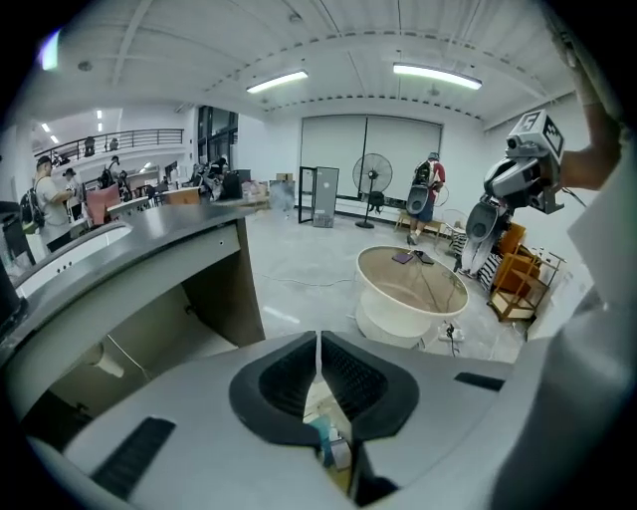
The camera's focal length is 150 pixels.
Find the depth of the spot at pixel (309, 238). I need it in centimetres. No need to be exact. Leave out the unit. 222
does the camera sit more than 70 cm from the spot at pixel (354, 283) yes
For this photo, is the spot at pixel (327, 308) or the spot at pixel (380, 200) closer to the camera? spot at pixel (327, 308)
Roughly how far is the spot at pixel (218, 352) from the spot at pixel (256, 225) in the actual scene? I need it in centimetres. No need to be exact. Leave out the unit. 245
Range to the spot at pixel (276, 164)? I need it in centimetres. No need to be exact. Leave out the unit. 392
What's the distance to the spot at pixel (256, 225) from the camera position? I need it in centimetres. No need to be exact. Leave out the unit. 261
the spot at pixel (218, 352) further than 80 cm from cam no
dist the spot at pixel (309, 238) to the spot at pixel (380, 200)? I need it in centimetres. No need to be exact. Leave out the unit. 221
